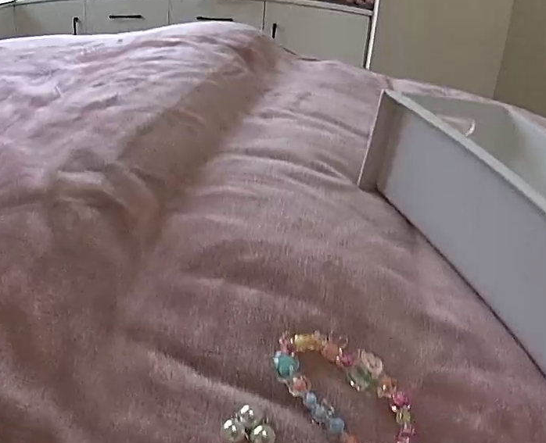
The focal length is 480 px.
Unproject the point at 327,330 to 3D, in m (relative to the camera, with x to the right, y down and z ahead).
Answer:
(0.031, 0.061, 0.267)

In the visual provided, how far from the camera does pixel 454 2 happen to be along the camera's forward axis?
1212mm

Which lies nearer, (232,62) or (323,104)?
(323,104)

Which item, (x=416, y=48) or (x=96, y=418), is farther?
(x=416, y=48)

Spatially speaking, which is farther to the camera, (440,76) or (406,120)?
(440,76)

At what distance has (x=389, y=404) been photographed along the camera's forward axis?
9.37 inches

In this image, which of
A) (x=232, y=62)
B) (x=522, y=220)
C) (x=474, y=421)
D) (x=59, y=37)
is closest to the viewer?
(x=474, y=421)

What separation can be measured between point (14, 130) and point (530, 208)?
0.514 m

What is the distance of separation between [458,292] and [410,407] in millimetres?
129

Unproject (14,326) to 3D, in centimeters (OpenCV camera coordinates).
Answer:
(-13.4, 5.0, 22.0)

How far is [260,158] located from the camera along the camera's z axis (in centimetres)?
43.0

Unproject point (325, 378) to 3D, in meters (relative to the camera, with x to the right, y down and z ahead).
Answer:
(0.028, 0.081, 0.240)

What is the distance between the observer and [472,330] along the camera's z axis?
1.001 ft

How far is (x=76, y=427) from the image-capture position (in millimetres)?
192

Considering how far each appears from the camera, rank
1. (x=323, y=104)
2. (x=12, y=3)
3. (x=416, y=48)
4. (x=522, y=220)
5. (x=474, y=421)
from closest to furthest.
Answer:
(x=474, y=421) < (x=522, y=220) < (x=323, y=104) < (x=416, y=48) < (x=12, y=3)

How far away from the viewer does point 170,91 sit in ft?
1.593

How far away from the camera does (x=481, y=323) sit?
314 millimetres

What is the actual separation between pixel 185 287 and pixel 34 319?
0.298ft

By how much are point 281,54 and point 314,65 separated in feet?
0.207

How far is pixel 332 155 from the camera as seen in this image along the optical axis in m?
0.468

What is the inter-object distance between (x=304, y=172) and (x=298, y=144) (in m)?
0.060

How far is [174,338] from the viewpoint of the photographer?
24.6cm

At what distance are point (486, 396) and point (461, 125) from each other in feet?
0.999
